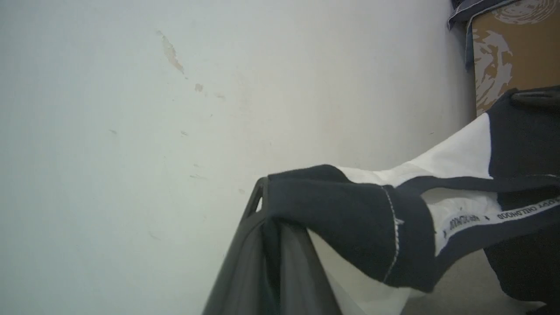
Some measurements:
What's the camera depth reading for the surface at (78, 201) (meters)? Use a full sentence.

From the look of it, the surface at (78, 201) is 0.388 meters from the camera.

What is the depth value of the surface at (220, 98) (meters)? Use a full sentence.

The surface at (220, 98) is at a depth of 0.472 meters.

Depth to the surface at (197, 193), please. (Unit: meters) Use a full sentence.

From the look of it, the surface at (197, 193) is 0.464 meters from the camera.

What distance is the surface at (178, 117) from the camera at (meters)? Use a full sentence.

From the lens, the surface at (178, 117) is about 0.443 meters away.

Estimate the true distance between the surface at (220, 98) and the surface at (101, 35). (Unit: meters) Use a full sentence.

The surface at (220, 98) and the surface at (101, 35) sit about 0.240 meters from each other.

